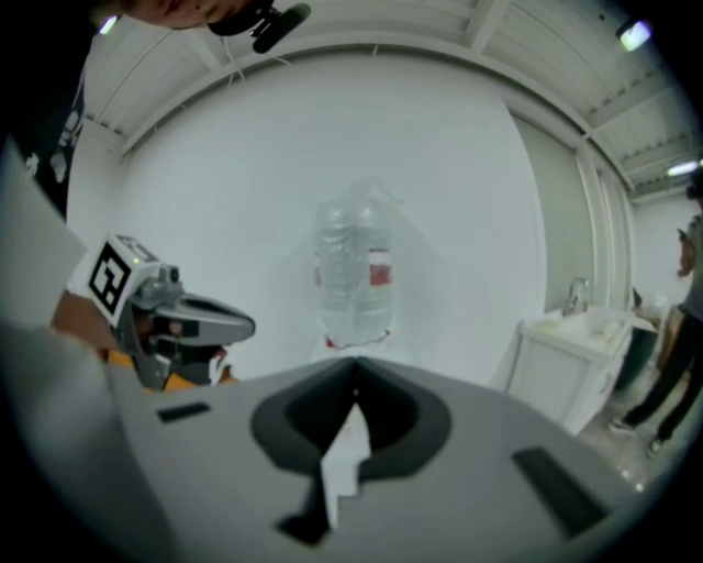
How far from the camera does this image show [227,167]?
664 mm

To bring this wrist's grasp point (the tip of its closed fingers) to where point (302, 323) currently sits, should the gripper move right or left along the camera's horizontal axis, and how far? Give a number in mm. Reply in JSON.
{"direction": "left", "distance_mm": 221}

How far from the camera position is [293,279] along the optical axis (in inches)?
26.61

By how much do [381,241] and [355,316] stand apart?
21.3 centimetres

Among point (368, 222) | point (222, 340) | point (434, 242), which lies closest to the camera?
point (222, 340)

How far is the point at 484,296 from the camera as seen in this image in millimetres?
652

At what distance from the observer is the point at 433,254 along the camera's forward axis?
25.69 inches

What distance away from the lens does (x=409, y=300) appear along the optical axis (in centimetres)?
66.5

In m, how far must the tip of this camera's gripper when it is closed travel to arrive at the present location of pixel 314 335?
0.636

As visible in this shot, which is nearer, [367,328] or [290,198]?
[367,328]

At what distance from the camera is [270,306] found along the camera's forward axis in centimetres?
68.5

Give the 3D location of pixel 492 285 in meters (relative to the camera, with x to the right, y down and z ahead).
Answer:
(0.656, 0.043, 0.649)

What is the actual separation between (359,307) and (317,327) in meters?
0.332

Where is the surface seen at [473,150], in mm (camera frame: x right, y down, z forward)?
(622, -660, 618)

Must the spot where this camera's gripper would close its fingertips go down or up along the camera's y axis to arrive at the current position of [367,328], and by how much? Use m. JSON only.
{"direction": "down", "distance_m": 0.096}

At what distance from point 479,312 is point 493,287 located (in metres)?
0.142

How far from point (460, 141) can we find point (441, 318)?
0.903 meters

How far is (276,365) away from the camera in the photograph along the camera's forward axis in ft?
2.289

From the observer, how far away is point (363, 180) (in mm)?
455

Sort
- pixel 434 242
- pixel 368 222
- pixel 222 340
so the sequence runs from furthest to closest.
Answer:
1. pixel 434 242
2. pixel 368 222
3. pixel 222 340

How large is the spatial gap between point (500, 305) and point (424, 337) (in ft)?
1.414

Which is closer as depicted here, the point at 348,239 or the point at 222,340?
the point at 222,340

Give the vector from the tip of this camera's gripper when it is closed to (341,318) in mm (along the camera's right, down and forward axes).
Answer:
(-31, 63, 338)

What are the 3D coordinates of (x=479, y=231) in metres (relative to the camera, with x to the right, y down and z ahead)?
(0.575, -0.207, 0.640)

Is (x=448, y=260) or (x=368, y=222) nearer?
(x=368, y=222)

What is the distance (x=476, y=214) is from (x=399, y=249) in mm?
419

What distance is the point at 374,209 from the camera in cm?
42.7
